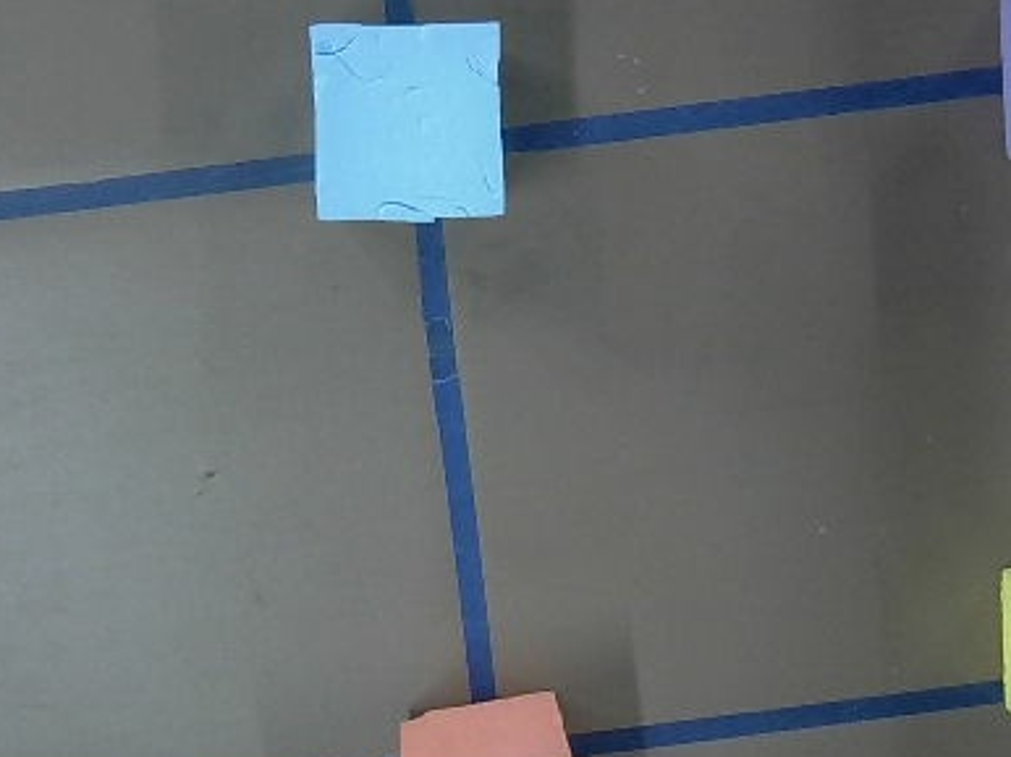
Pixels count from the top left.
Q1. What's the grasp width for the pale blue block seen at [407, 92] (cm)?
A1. 5.6 cm

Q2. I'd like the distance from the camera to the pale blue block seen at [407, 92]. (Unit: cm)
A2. 37.9 cm

